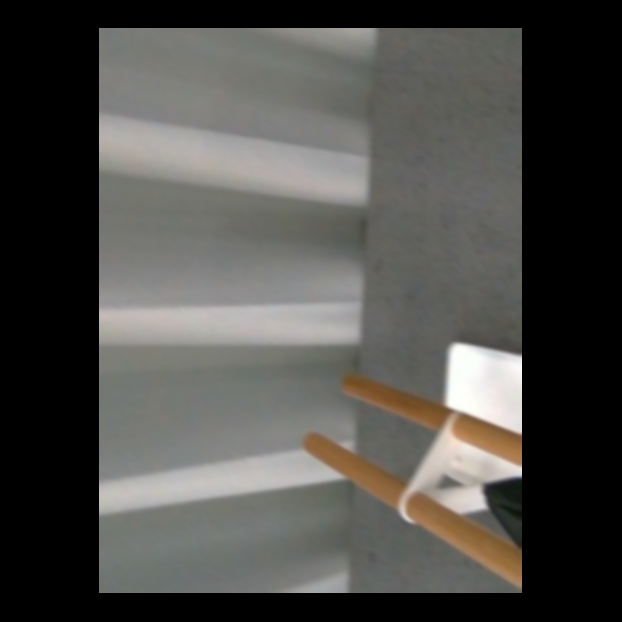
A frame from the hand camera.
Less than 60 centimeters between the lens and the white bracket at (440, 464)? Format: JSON {"answer": true}
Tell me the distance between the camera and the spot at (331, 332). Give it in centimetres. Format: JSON {"answer_cm": 68.4}
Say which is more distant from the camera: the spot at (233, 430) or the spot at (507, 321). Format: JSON {"answer": "spot at (233, 430)"}
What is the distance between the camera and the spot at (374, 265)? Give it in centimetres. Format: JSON {"answer_cm": 66.6}
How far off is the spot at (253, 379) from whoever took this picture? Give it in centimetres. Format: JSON {"answer_cm": 67.7}
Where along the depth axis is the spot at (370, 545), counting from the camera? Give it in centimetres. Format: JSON {"answer_cm": 66.5}
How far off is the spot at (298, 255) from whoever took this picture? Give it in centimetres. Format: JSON {"answer_cm": 66.8}
